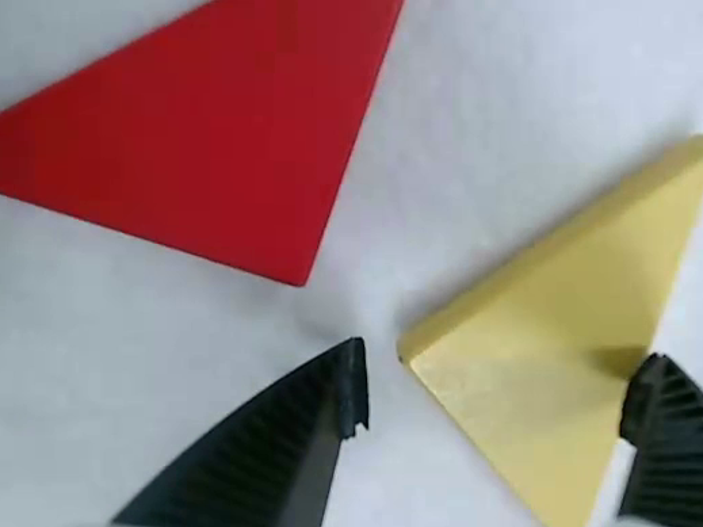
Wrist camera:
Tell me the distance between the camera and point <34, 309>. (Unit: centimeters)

13.7 cm.

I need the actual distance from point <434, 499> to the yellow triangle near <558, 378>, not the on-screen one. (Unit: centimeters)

5.1 cm.

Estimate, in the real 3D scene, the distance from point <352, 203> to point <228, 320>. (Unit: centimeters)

3.7 cm.

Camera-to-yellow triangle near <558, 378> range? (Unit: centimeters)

14.9 cm.

